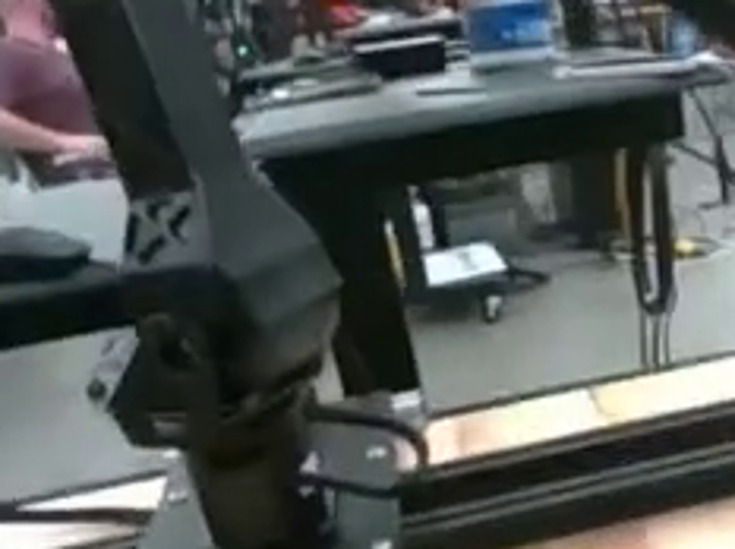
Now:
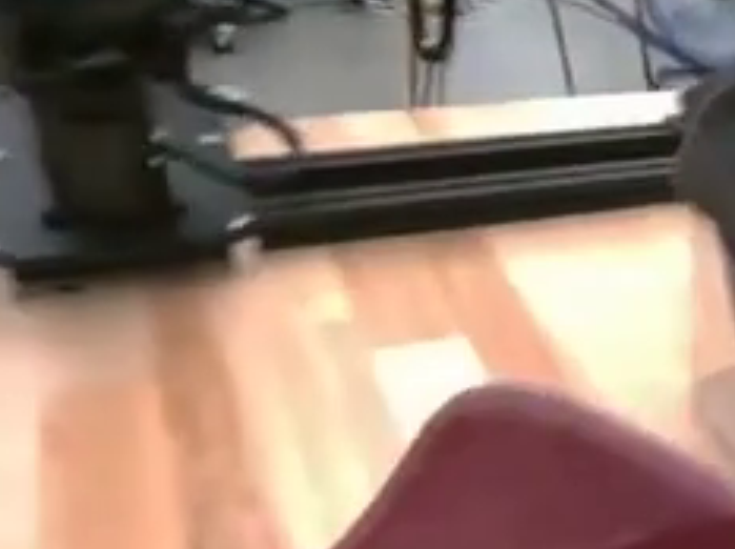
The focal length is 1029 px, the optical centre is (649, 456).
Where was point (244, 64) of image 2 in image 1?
[509, 330]
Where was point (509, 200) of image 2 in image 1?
[671, 486]
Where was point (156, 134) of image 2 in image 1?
[306, 465]
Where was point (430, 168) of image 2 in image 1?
[590, 459]
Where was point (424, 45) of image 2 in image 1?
[646, 300]
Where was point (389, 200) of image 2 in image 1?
[542, 502]
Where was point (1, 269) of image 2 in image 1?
out of view
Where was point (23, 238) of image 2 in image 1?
out of view
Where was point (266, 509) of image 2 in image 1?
out of view
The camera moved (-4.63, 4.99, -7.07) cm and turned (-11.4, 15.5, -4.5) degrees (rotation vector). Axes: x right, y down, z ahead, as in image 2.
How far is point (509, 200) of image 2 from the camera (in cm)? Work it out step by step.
Match in image 1: (671, 486)
Lens distortion: small
With the camera's turn undone = (671, 486) rotated by (11.4, -15.5, 4.5) degrees = (391, 266)
Shift in x = 391 − 509 = -118 px
Pixels from centre = 391 − 649 = -258 px
Depth = (focal length × move right − pixels from centre × move ahead) ÷ shift = (1029 × (-4.63) − (-258) × (-7.07)) ÷ (-118) = (-4764.27 − 1824.06) ÷ (-118) = -6588.33 ÷ (-118) = 55.8 cm
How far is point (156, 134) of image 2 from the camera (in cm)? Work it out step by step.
Match in image 1: (306, 465)
Lens distortion: small
With the camera's turn undone = (306, 465) rotated by (11.4, -15.5, 4.5) degrees = (-48, 199)
Shift in x = -48 − 156 = -204 px
Pixels from centre = -48 − 649 = -697 px
Depth = (focal length × move right − pixels from centre × move ahead) ÷ shift = (1029 × (-4.63) − (-697) × (-7.07)) ÷ (-204) = (-4764.27 − 4927.79) ÷ (-204) = -9692.06 ÷ (-204) = 47.5 cm
